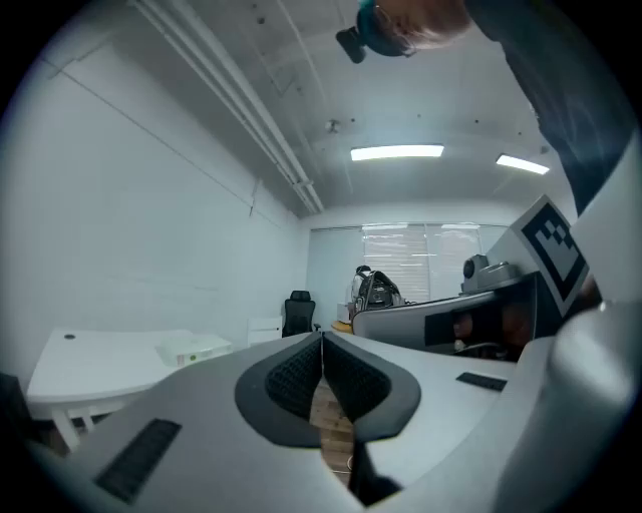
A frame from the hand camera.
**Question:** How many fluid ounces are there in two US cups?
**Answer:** Two US cups equal 16 US fluid ounces.

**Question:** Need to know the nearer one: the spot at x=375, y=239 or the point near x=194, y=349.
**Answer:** the point near x=194, y=349

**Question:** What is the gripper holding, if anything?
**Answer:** Nothing that can be seen

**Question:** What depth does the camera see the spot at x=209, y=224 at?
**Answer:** roughly 1.30 meters

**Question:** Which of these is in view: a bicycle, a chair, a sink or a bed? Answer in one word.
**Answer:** Chair

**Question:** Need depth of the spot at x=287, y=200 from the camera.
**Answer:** roughly 2.81 meters

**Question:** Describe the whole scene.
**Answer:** This is a fisheye view of a white-walled room with light-coloured desks, a black office chair and windows with blinds at the back. Bright lights and pipes run along the ceiling, and part of a person shows at the top right. Dark, curved gripper fingers are in the lower middle of the view.

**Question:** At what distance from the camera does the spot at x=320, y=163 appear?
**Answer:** roughly 2.88 meters

